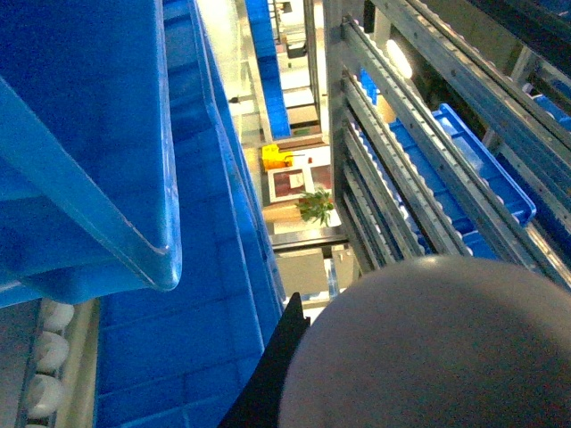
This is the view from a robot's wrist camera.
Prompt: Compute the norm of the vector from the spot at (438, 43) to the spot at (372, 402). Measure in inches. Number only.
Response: 26.2

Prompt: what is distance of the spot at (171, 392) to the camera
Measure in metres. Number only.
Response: 0.317

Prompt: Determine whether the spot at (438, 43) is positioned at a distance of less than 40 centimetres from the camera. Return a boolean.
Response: False

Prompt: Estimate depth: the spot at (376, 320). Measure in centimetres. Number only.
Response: 7.5

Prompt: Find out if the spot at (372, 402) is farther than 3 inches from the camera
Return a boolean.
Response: False

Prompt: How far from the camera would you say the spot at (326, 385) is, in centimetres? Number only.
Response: 7.3

